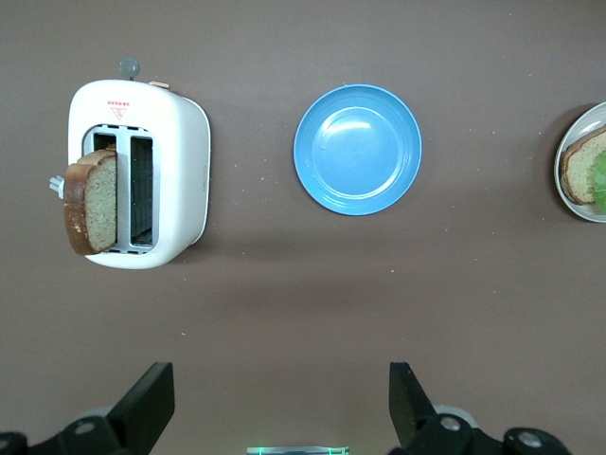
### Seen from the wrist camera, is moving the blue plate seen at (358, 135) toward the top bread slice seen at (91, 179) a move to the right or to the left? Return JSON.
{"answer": "left"}

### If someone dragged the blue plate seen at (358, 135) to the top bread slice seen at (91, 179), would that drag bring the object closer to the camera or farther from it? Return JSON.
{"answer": "closer"}

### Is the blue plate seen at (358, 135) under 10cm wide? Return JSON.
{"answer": false}

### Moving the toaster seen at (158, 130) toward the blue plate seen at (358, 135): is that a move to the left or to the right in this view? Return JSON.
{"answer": "right"}

